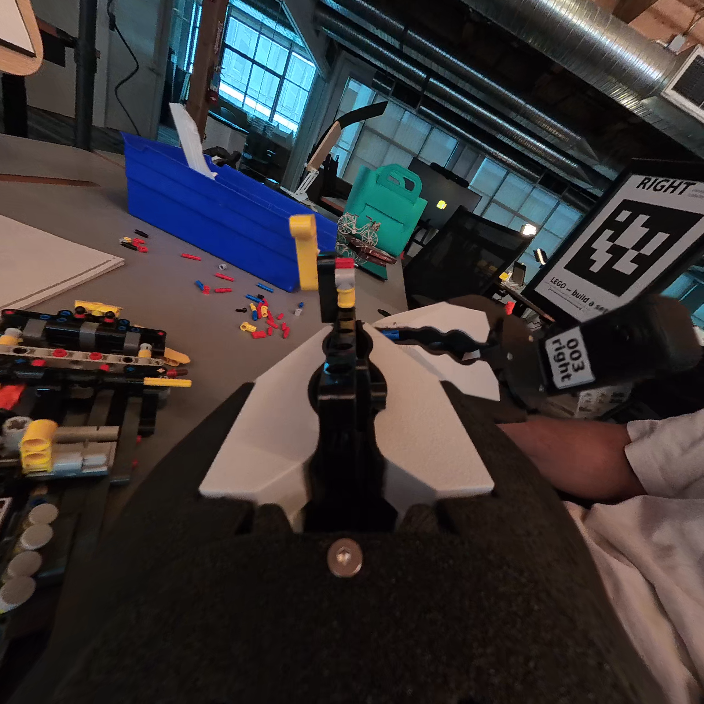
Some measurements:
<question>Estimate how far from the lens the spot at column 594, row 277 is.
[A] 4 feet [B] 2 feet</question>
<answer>B</answer>
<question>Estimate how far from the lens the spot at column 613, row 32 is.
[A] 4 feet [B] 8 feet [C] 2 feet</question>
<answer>B</answer>
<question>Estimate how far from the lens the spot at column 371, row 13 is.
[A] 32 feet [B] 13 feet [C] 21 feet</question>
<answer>B</answer>
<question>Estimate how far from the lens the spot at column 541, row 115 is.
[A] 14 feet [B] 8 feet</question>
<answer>A</answer>
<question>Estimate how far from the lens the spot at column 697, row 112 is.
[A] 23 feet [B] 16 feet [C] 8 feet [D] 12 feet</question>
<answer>C</answer>
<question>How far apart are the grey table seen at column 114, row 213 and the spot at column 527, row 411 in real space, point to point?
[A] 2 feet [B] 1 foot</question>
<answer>A</answer>
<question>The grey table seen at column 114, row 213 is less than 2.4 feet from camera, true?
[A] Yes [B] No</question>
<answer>A</answer>
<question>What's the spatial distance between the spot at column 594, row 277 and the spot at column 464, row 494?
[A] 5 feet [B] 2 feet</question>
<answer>B</answer>
